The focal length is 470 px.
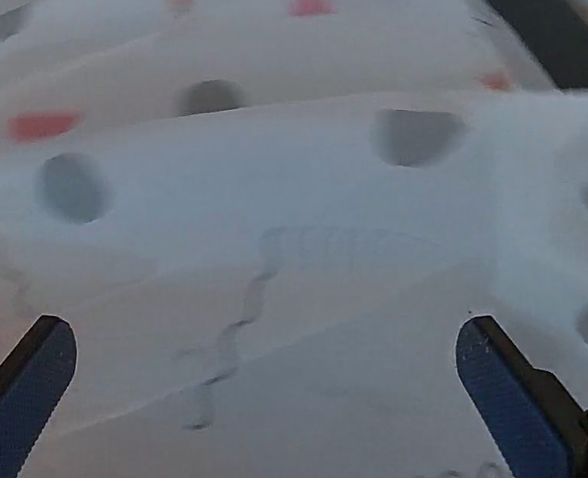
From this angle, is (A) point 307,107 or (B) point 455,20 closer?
(A) point 307,107

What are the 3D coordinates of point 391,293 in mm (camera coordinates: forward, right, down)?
(186, 39, 22)

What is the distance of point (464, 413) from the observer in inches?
6.67

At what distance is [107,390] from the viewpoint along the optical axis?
16.8cm

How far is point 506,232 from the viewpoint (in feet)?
0.541

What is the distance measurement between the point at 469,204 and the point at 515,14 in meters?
0.192

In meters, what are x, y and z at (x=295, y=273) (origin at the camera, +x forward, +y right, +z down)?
(0.184, 0.001, 0.014)

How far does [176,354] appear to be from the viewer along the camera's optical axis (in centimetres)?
17.5

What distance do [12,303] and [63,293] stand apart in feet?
0.087

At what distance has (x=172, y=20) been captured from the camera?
229 millimetres

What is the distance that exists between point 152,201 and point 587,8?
351 millimetres

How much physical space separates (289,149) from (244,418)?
0.101 m

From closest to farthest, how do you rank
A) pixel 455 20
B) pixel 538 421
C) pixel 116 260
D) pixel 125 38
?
pixel 538 421 → pixel 116 260 → pixel 125 38 → pixel 455 20

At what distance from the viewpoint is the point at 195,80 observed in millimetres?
227

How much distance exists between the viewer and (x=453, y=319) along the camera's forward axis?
18.3 centimetres

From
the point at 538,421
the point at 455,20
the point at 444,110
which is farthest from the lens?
the point at 455,20

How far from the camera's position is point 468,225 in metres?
0.171

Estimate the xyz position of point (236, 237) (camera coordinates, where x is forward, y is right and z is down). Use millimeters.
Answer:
(180, -22, -1)

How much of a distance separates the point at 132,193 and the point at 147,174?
11mm

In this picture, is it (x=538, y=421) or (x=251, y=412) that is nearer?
(x=538, y=421)

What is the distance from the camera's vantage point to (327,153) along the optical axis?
0.163 metres

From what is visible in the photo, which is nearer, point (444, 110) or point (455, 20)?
point (444, 110)

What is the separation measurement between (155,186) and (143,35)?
0.359 feet
